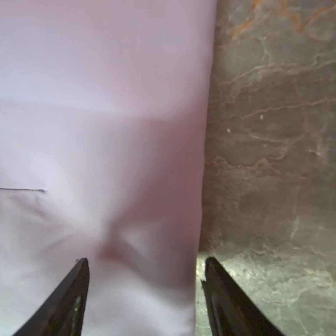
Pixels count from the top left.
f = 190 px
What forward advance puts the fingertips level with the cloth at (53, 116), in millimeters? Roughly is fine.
36
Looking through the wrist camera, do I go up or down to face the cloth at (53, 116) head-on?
up
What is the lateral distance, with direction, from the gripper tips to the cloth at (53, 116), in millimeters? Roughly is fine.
45 to the left
